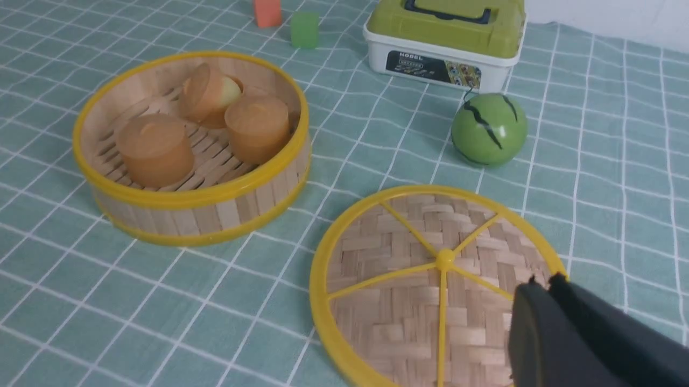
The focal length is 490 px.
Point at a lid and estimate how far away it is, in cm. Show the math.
Position in the image: (477, 26)
Endpoints: (368, 29), (523, 29)
Size in the image = 523 - 368 = 155 px
Physical size ≈ 18.0 cm
Distance from the camera = focal length * physical size / size in the image = 490 * 18.0 / 155 = 56.9 cm
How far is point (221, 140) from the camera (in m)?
0.517
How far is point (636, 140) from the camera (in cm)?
55.0
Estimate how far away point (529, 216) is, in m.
0.476
